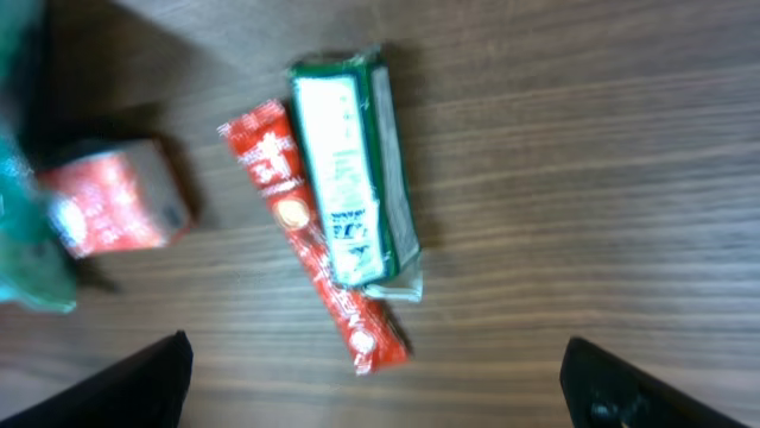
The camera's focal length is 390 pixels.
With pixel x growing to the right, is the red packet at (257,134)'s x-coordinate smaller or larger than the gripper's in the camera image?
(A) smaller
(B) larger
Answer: (A)
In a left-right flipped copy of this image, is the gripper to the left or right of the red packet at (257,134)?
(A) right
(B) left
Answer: (B)
